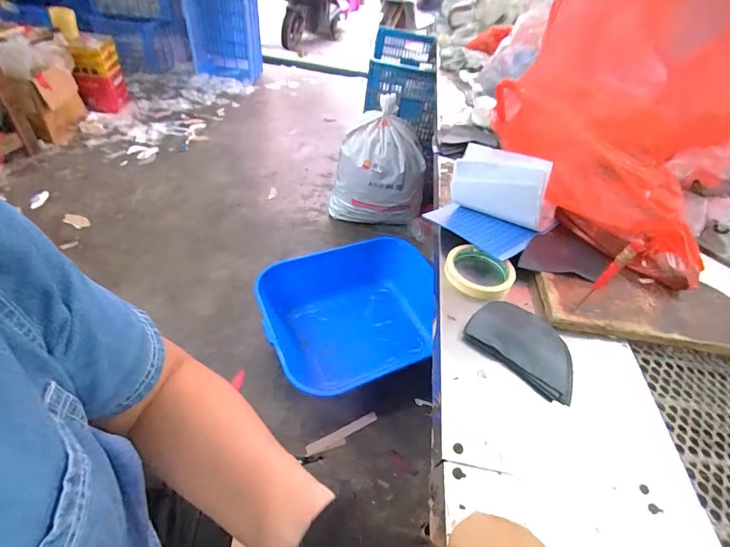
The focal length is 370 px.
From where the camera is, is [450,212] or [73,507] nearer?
[73,507]

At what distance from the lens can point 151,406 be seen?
0.278 metres

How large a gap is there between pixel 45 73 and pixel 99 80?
0.232 m

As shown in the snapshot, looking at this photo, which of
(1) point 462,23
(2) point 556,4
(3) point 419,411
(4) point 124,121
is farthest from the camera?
(4) point 124,121

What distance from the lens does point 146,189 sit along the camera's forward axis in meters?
1.747

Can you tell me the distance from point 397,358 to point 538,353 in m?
0.847

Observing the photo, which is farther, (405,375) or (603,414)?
(405,375)

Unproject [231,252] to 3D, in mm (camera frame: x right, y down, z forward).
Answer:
(-551, -85, 1521)

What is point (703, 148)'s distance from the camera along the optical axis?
0.597 m

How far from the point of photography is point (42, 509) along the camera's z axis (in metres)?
0.157

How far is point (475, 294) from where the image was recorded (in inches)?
19.27

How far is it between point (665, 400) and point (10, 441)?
572 millimetres

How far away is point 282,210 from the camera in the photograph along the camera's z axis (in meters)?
1.784

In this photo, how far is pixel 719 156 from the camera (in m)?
0.590

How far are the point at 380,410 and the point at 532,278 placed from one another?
2.597ft

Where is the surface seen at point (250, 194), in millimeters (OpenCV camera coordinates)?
(-550, -378, 1775)

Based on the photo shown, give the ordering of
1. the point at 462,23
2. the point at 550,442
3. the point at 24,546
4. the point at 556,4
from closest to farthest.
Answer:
the point at 24,546 < the point at 550,442 < the point at 556,4 < the point at 462,23

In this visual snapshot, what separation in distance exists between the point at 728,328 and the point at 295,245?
1.409 m

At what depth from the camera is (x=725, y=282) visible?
53.2 cm

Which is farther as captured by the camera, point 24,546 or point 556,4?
point 556,4

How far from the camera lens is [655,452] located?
375mm

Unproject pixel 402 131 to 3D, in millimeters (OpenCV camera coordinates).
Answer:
(156, -585, 1517)

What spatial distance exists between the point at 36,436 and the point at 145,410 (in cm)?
13.0
